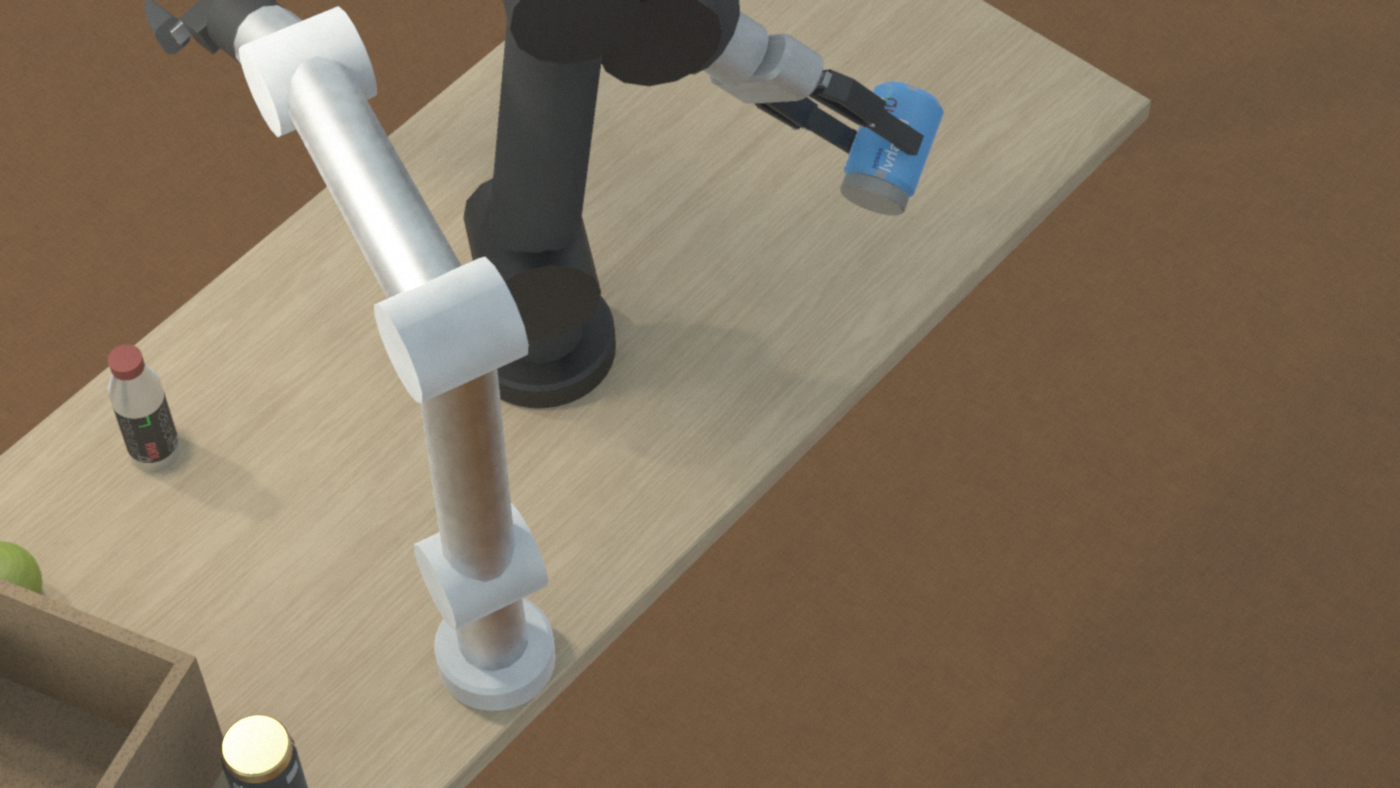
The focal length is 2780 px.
Could a parallel gripper set to 0.11 feet close around the bottle at [142, 411]?
A: Yes B: No
Answer: B
camera to the bottle at [142, 411] distance pls
A: 14 feet B: 8 feet
Answer: B
